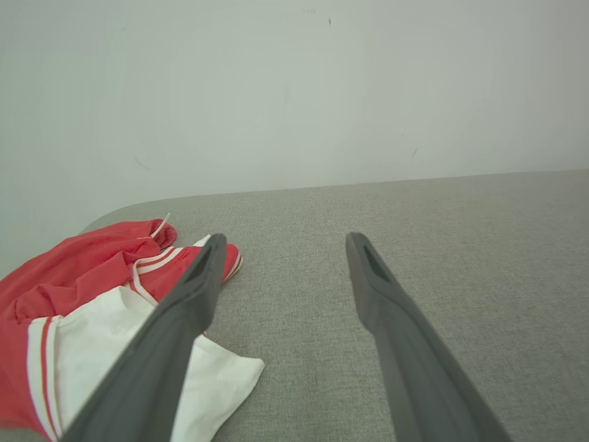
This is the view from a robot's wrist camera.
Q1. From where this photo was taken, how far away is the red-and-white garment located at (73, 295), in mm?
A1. 200

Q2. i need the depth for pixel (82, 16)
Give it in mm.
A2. 512

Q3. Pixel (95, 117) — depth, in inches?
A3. 23.0

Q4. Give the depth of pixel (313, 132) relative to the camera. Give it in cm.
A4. 62.5

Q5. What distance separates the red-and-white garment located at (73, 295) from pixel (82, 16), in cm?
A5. 57.2

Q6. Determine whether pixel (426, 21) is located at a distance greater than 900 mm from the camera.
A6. no

